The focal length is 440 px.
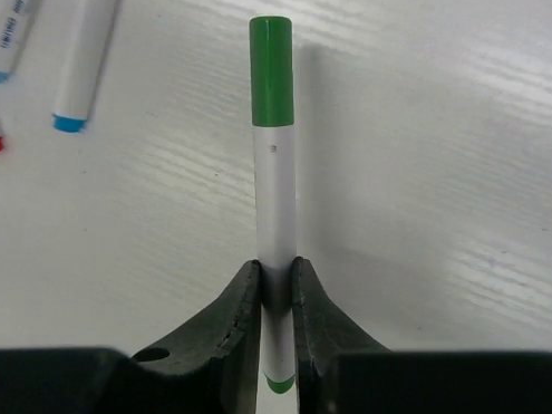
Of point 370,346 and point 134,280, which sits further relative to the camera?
point 134,280

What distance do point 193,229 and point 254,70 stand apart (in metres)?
0.084

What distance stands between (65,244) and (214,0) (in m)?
0.125

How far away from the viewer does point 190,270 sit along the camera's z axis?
192 mm

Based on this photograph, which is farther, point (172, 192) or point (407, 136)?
point (172, 192)

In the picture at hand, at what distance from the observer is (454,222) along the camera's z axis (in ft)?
0.525

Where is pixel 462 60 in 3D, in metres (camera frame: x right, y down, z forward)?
(0.063, -0.049, 0.146)

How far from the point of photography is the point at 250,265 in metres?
0.137

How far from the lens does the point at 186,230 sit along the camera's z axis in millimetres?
187

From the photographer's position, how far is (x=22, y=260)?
0.211 metres

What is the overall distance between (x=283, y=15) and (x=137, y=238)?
10.9 cm

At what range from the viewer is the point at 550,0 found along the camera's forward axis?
136 mm

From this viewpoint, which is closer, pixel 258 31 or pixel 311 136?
pixel 258 31

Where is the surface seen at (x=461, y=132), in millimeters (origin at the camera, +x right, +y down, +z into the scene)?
(65, -26, 152)

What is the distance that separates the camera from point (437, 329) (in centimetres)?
17.2

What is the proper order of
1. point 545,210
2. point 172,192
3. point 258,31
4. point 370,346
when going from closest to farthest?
point 370,346, point 258,31, point 545,210, point 172,192

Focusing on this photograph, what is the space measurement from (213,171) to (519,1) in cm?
12.2

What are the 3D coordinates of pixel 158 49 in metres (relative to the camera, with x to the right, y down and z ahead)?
(-0.044, -0.060, 0.170)

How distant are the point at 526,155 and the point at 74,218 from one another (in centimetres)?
18.5

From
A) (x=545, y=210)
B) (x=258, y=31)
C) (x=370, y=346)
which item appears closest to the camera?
(x=370, y=346)

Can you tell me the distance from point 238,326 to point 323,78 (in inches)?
4.00

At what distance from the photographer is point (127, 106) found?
17.9 centimetres

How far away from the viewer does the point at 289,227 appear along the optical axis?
0.135 meters
